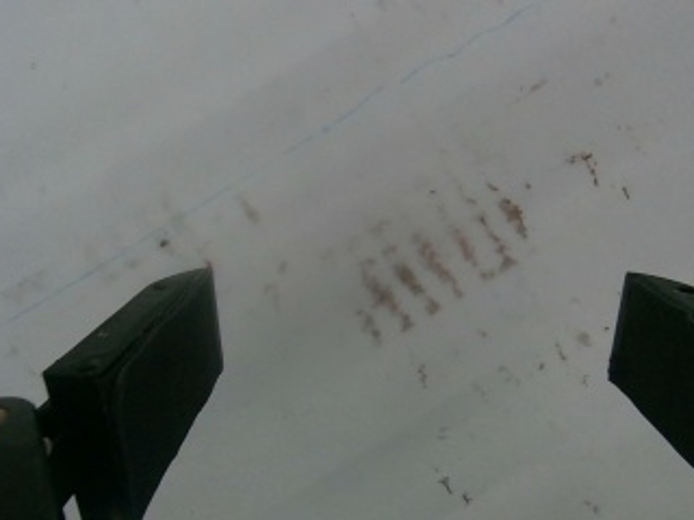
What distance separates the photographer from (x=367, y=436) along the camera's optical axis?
174 mm

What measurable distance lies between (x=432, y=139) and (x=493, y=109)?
0.025 metres

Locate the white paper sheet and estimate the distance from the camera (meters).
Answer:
(233, 107), 0.163 meters

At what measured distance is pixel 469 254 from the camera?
0.170 m

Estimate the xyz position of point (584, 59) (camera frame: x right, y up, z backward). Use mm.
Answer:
(86, 73, -166)

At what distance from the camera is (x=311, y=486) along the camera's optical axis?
0.572 ft

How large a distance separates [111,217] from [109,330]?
103mm

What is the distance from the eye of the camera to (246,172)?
0.164m

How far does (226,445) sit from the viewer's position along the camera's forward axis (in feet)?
0.564

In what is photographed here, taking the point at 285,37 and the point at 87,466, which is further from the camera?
the point at 285,37

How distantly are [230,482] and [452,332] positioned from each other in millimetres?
98

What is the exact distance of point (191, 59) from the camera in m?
0.161

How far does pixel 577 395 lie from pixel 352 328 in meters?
0.091

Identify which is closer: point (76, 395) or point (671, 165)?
point (76, 395)

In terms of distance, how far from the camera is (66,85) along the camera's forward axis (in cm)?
16.0

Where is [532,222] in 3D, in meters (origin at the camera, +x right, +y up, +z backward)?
(0.068, 0.014, -0.170)

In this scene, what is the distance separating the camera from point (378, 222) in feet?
0.549
